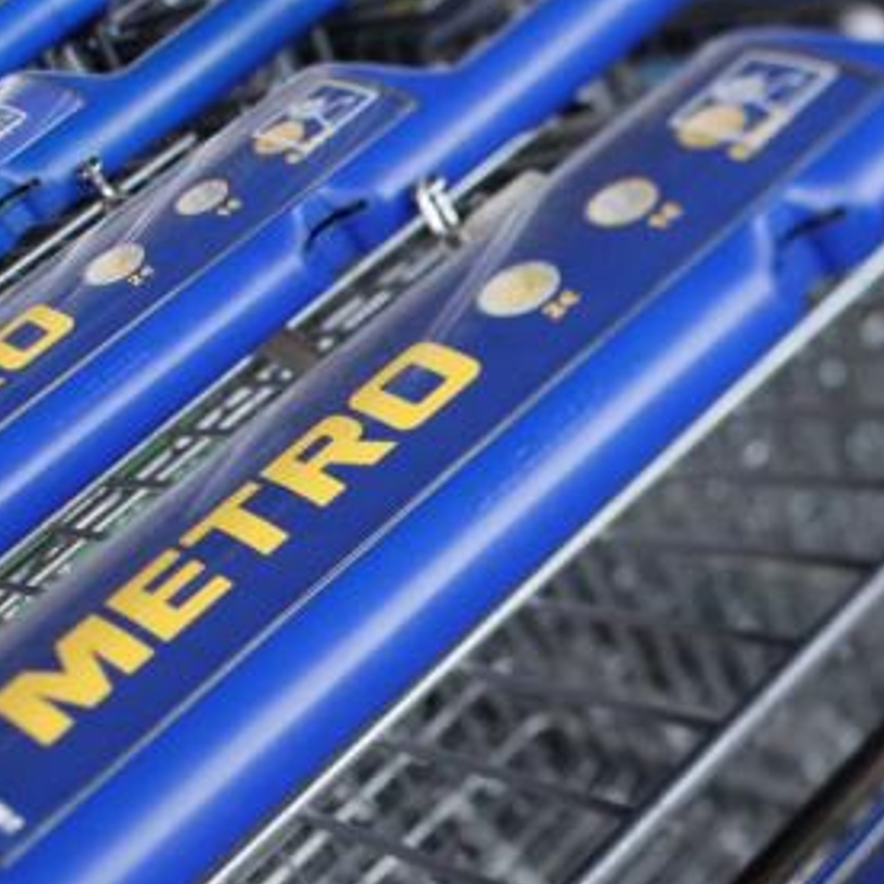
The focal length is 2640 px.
(1) does the blue handlebar grip at pixel (270, 674) sit closer to the lens than the blue plastic panel at pixel (4, 373) does
Solution: yes
(2) Tell me the distance from the camera to the metro logo at pixel (232, 523). I need it in cm.
Solution: 58.0 cm
(3) How far from the camera would you say the spot at (184, 731) is? I need it in cm.
Solution: 54.0 cm
(4) What's the distance to the spot at (392, 632) from the camera position? I need it in cm.
Solution: 55.4 cm
(5) What's the camera's distance to the spot at (209, 619)? I need it in cm.
Solution: 56.0 cm
